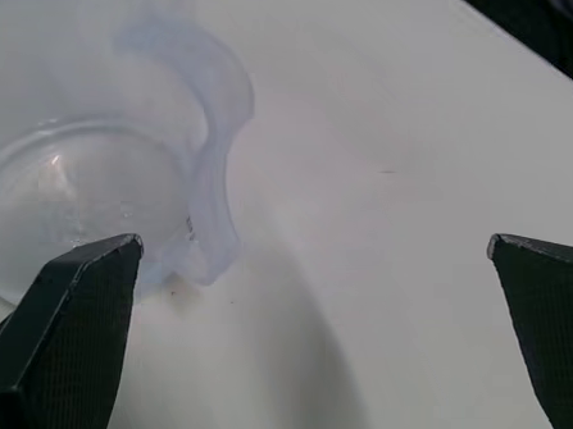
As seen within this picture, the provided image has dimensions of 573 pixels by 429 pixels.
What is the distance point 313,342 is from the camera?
0.159 m

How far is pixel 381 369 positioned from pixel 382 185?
0.252 ft

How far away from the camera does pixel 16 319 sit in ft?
0.202

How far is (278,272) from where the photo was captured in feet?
0.570

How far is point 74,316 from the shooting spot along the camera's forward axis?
0.218 ft

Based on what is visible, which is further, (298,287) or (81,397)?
(298,287)

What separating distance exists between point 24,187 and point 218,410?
0.099 meters

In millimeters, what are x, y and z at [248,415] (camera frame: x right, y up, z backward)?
(-11, -57, -143)

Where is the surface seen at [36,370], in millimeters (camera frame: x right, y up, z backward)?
(-30, -19, -57)

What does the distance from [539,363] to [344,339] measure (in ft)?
0.260

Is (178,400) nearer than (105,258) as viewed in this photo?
No

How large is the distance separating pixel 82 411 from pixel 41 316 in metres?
0.015

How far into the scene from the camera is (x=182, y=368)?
0.486 feet

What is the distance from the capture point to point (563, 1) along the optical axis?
26.81 inches

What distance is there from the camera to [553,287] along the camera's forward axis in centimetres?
8.4

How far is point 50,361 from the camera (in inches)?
2.35

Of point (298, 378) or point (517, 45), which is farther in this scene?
point (517, 45)
